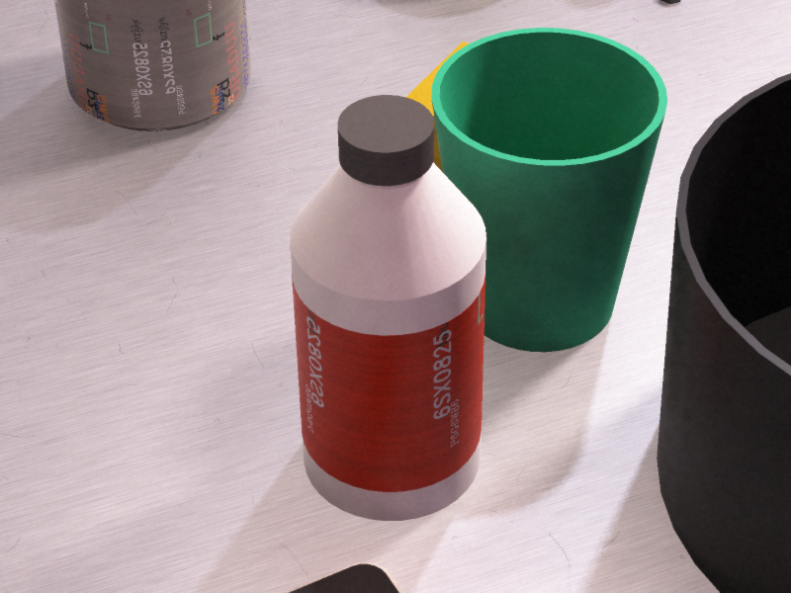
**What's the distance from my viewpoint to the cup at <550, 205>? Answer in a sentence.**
In this image, the depth of the cup at <550, 205> is roughly 66.1cm.

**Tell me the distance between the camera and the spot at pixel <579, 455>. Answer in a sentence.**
The spot at pixel <579, 455> sits 68.2cm from the camera.

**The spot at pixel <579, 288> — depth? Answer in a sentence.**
The camera sees the spot at pixel <579, 288> at a depth of 69.8cm.

